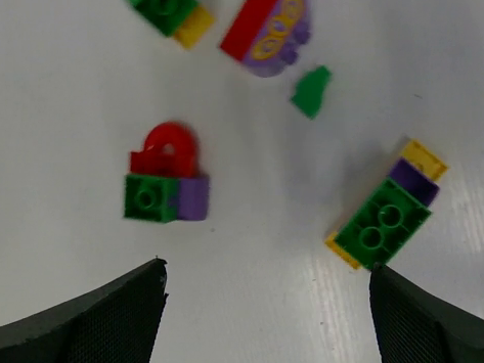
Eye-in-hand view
As the wrist camera sees it, which direction, right or left, brings the gripper toward contact with the green lego at pixel (x=389, y=219)?
Answer:
right
A person stands in front of the camera, facing it. Which of their hands, right or left, is nearer to the green lego at pixel (x=389, y=219)?
Answer:
left
